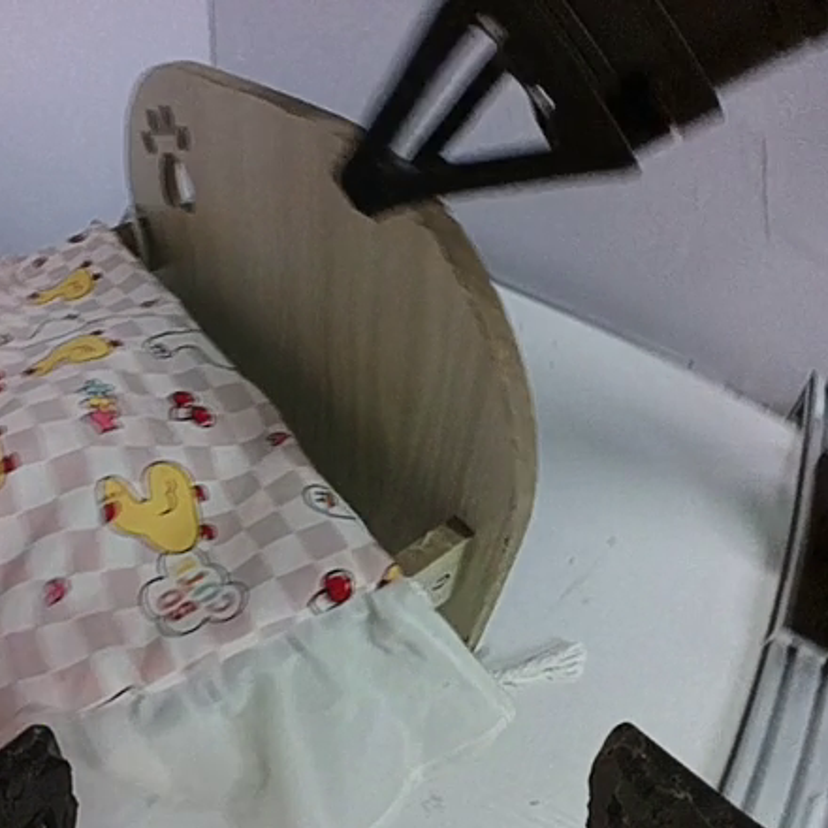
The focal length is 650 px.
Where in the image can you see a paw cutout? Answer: (170, 149)
